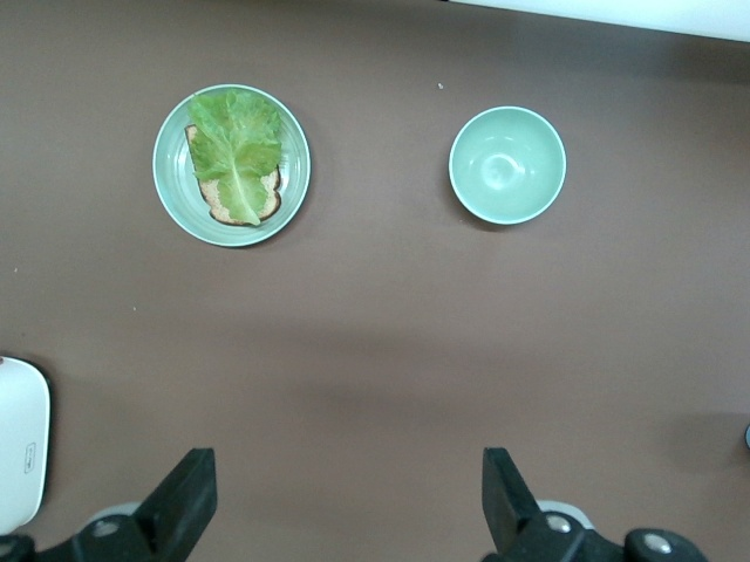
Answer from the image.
The physical width of the mint-green bowl near (506, 163) comes out to 13.4 cm.
distance from the mint-green bowl near (506, 163) to the green plate near (176, 182) is roughly 42.0 cm
